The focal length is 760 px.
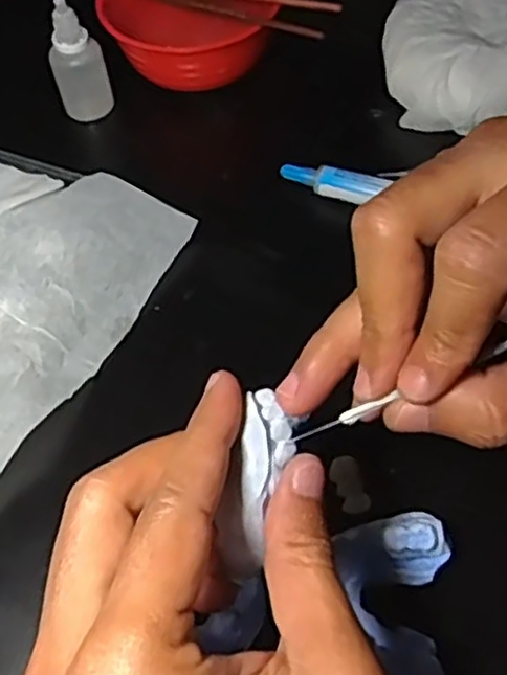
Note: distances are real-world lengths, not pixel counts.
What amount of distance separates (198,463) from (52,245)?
212mm

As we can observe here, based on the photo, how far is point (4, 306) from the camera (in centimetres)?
35.7

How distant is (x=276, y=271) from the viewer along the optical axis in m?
0.389

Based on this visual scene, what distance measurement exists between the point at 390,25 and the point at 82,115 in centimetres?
19.6

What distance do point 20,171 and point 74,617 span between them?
0.289 meters

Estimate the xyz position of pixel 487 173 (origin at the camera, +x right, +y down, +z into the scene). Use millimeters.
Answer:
(66, -47, 213)

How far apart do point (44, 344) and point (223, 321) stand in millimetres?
87

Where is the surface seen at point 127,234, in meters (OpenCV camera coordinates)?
(-0.065, -0.053, 0.388)

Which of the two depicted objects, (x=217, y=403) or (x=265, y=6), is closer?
(x=217, y=403)

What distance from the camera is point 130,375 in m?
0.362

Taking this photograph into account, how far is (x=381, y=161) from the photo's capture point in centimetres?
44.7

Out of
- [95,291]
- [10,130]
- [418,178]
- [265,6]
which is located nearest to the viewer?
[418,178]

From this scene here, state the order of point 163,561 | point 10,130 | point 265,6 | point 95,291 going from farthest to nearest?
point 10,130
point 265,6
point 95,291
point 163,561

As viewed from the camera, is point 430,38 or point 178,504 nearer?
point 178,504

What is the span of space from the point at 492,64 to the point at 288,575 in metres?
0.313

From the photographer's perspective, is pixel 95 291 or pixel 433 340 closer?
pixel 433 340

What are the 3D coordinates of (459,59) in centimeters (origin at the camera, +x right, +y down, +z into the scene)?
(11.4, -15.4, 41.0)

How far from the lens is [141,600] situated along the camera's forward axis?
18.2 cm

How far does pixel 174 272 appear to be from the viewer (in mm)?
383

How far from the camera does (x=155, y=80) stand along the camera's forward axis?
0.450 meters

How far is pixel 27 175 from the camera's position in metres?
0.414

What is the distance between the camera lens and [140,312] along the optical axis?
1.231 ft

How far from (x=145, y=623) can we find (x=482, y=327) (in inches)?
4.36
